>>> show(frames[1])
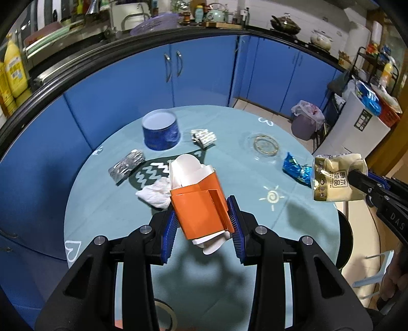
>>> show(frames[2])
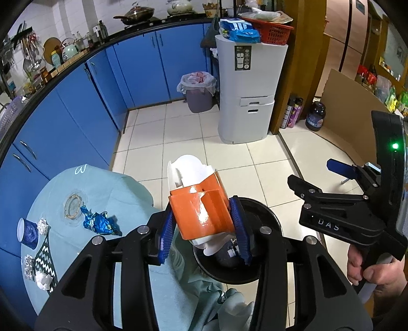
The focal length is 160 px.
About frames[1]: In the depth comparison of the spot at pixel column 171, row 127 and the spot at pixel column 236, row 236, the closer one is the spot at pixel column 236, row 236.
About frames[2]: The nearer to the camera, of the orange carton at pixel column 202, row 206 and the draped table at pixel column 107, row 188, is the orange carton.
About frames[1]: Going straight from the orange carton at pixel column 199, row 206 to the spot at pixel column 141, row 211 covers 17.5 cm.
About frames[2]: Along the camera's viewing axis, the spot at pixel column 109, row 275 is 5.0 cm out.
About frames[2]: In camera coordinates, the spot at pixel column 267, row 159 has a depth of 100.3 cm.
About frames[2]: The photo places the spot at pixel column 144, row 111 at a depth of 142.4 cm.
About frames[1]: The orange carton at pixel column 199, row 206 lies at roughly 9.5 cm from the camera.
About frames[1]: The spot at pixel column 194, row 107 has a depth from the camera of 41.6 cm.
